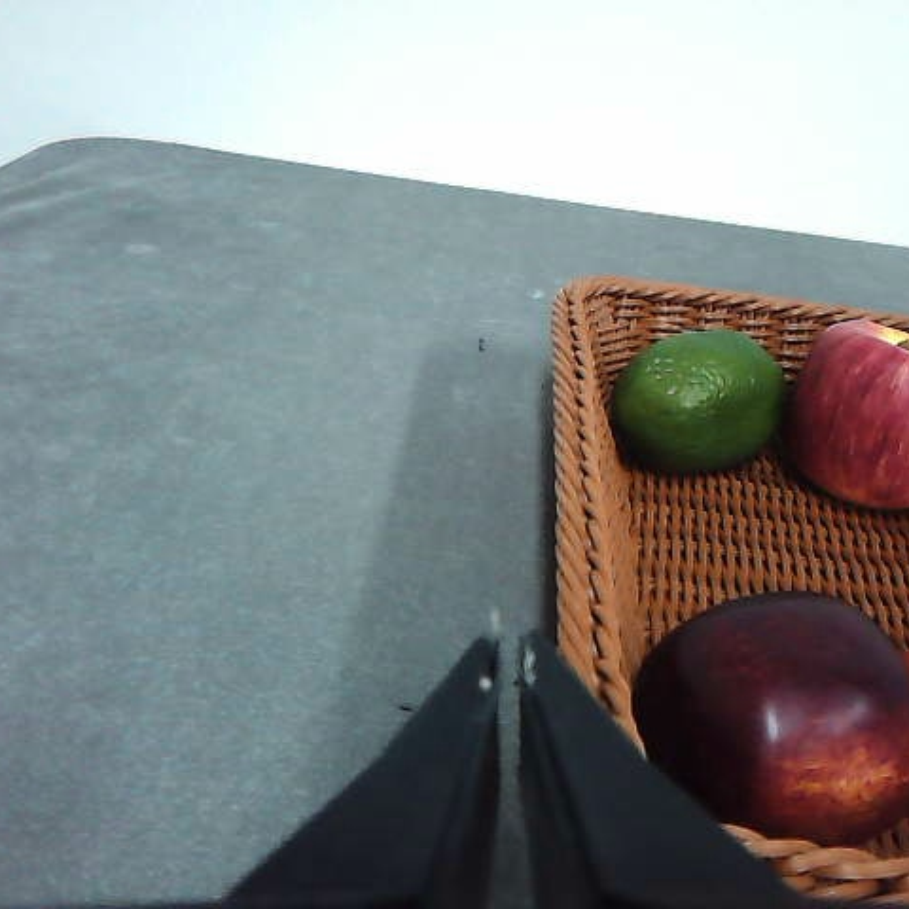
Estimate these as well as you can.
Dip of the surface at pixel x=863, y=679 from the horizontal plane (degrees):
18
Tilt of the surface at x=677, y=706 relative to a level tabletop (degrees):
59
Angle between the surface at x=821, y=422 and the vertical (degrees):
3
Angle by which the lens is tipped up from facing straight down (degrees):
57
